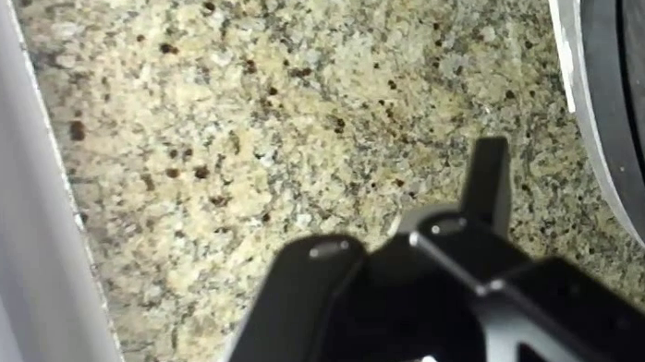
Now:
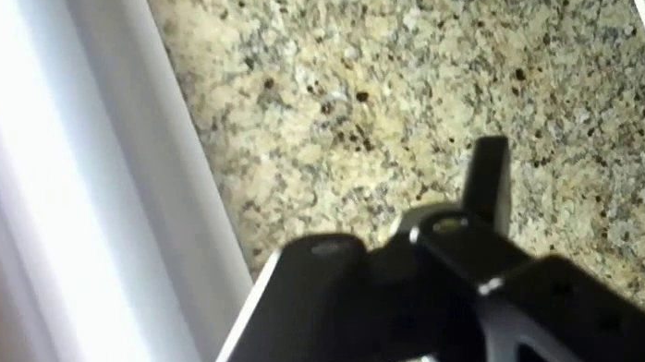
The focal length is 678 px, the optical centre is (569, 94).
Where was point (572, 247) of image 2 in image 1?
[398, 69]
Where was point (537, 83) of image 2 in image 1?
out of view
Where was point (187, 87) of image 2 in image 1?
out of view
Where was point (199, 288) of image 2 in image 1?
out of view
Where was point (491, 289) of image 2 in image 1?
on the gripper
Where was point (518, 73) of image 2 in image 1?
out of view
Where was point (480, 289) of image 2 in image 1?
on the gripper
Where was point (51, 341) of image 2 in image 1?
out of view
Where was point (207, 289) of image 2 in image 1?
out of view
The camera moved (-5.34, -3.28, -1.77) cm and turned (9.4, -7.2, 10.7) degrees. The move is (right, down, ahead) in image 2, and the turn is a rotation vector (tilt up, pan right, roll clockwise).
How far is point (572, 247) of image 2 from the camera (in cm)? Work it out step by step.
Match in image 1: (398, 69)
Lens distortion: small
Corrected for the turn = (398, 69) rotated by (-9.4, 7.2, -10.7) degrees = (493, 204)
Disparity in x = 493 - 572 = -79 px
Pixels from centre = 493 - 569 = -76 px
Depth = (focal length × move right - pixels from centre × move ahead) / disparity = (678 × (-5.34) - (-76) × (-1.77)) / (-79) = (-3620.52 - 134.52) / (-79) = -3755.04 / (-79) = 47.5 cm
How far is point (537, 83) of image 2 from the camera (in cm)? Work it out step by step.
Match in image 1: out of view, so can't triangulate
Estimated depth ≈ 48.7 cm
